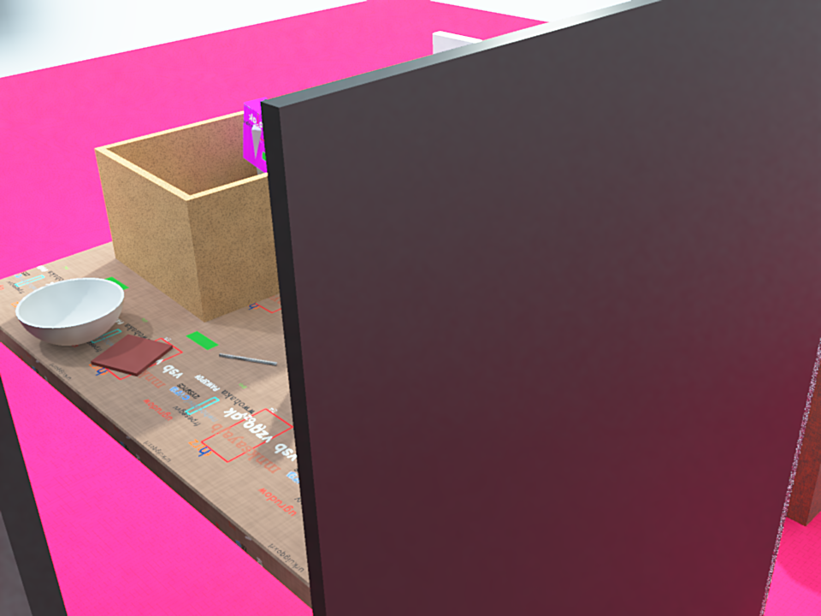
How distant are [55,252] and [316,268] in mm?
2952

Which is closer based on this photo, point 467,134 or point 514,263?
point 467,134

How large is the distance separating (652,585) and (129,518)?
126.6 cm

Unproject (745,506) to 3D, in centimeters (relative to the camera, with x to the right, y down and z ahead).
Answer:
(51.5, 30.6, 145.3)

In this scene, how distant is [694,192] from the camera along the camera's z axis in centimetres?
99.0

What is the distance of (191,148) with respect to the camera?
4.598ft

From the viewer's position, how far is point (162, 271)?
127.3 cm

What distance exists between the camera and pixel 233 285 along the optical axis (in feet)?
4.044

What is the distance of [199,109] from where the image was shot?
4785 mm

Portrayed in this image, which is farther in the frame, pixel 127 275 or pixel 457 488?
pixel 127 275

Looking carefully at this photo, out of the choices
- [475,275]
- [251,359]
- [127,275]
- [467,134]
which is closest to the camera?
[467,134]

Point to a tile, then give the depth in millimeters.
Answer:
(132, 355), 1147 millimeters

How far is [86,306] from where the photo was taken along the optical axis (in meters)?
1.239

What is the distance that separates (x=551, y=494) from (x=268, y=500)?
297 mm

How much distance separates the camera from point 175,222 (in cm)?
118.6

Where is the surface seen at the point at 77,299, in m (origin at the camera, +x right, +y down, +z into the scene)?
(-0.437, -0.011, 1.240)

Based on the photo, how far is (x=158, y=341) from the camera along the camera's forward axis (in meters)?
1.174

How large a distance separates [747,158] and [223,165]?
774 mm
